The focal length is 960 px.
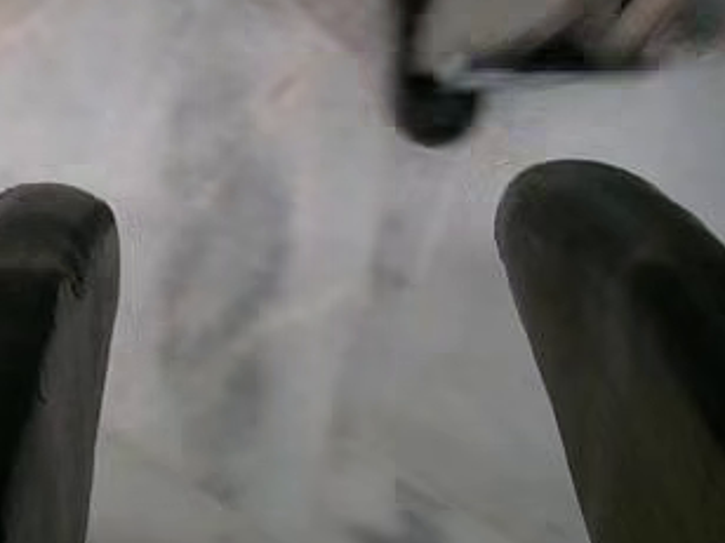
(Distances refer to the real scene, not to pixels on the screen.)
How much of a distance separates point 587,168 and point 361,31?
20.06 inches

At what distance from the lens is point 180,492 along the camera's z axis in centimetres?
72.8

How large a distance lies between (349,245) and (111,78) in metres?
0.195

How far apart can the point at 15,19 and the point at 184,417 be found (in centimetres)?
30.8

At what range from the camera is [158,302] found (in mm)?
668

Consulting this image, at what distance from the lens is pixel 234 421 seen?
0.702m

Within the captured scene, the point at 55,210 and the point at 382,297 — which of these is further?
the point at 382,297

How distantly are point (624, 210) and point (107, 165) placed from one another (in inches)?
22.53

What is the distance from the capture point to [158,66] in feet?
1.975

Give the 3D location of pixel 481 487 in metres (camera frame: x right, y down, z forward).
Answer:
(0.083, 0.153, 0.716)

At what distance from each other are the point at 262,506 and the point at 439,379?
0.558 ft

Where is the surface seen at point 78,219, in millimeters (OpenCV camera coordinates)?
(-25, -5, 83)

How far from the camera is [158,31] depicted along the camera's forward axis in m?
0.595

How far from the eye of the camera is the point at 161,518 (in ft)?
2.426

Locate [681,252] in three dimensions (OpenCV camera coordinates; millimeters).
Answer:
(25, -2, 80)

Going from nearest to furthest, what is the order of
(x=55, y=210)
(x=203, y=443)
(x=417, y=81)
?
(x=55, y=210)
(x=417, y=81)
(x=203, y=443)

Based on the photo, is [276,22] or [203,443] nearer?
[276,22]

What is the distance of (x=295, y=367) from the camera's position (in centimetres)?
68.3

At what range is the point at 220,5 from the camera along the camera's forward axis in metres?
0.588

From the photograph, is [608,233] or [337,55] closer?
[608,233]

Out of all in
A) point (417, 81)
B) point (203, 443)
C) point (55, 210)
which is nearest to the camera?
point (55, 210)

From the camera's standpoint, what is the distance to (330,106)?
0.609 metres

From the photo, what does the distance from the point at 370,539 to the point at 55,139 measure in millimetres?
376
